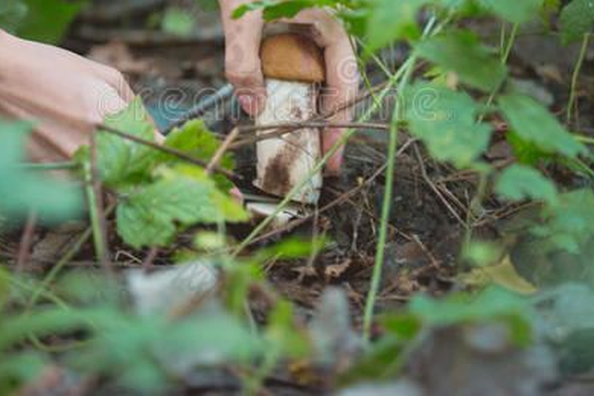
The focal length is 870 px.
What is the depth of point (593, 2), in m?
0.528
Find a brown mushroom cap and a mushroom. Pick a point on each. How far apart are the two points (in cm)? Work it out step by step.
Brown mushroom cap: at (291, 58), depth ≈ 56.7 cm
Mushroom: at (290, 107), depth ≈ 57.1 cm
Offset in the image plane ≈ 3.2 cm
Depth offset = 57.1 − 56.7 = 0.4 cm
Distance = √(offset in the image plane² + depth offset²) = √(3.2² + 0.4²) = 3.2 cm
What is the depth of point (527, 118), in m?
0.392
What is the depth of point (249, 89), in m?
0.576
